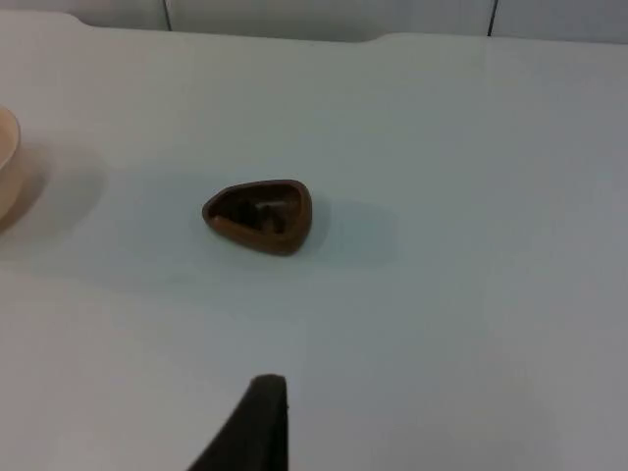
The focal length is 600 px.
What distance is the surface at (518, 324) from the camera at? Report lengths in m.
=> Approx. 0.451 m.
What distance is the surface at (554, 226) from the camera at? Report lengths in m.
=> Approx. 0.517 m.
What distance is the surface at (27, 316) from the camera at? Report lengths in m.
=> Approx. 0.467 m.
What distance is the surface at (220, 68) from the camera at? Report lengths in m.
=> Approx. 0.692 m.
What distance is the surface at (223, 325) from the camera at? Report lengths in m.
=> Approx. 0.456 m.
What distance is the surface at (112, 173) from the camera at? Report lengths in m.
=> Approx. 0.575 m.
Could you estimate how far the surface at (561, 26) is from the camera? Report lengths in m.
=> Approx. 0.710 m.
